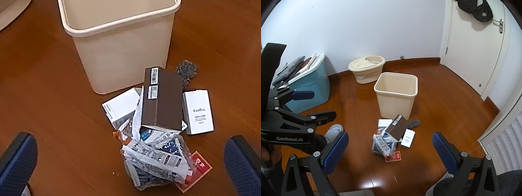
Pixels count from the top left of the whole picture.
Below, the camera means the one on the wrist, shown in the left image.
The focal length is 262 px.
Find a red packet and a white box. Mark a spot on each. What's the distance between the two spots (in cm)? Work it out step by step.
Red packet: pixel (199, 167), depth ≈ 53.0 cm
White box: pixel (197, 112), depth ≈ 56.0 cm
Gap in the image plane ≈ 12.1 cm
Depth gap = 56.0 - 53.0 = 3.0 cm
Distance = √(gap in the image plane² + depth gap²) = √(12.1² + 3.0²) = 12.5 cm
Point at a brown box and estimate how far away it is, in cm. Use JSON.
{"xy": [161, 99], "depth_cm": 55.2}
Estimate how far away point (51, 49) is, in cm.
78.7
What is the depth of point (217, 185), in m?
0.52
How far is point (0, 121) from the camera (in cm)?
64.5
